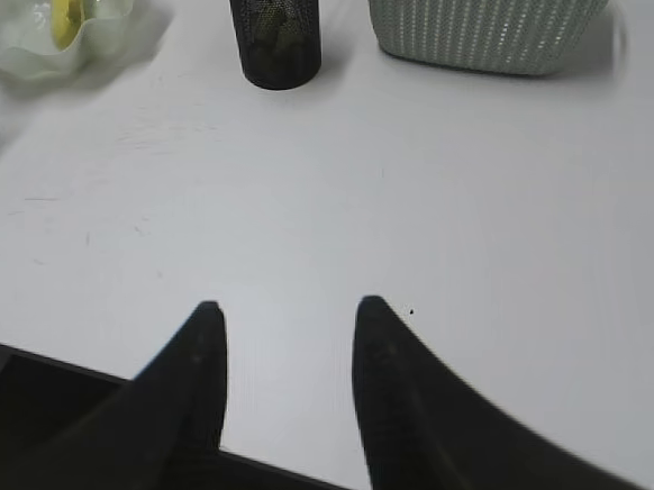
Q: How far does the TCP still need to travel forward to reach the level of the pen holder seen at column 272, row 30?
A) 15 inches
B) 47 inches
C) 32 inches
D) 22 inches
A: A
